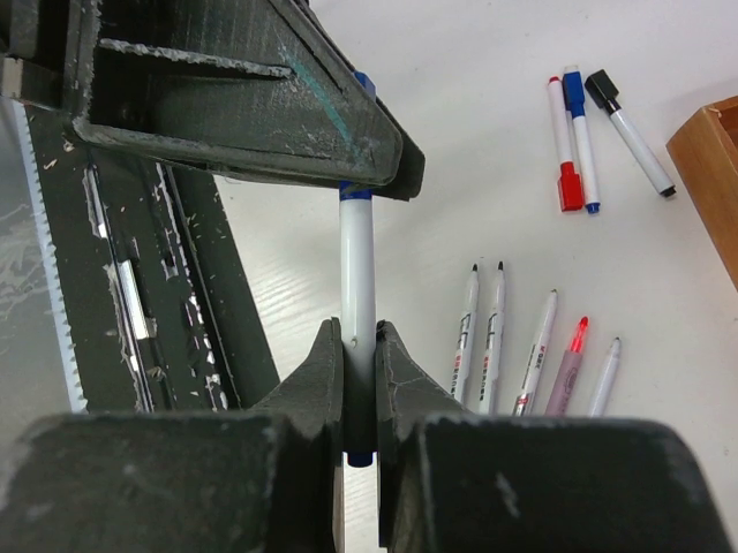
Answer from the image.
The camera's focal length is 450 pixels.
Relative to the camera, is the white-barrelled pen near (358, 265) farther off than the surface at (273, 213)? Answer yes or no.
no
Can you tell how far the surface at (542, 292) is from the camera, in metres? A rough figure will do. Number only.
0.31
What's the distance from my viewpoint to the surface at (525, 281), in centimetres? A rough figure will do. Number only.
31
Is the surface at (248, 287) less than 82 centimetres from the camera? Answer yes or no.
yes
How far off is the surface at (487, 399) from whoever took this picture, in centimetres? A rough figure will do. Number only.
30
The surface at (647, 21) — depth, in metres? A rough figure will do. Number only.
0.34
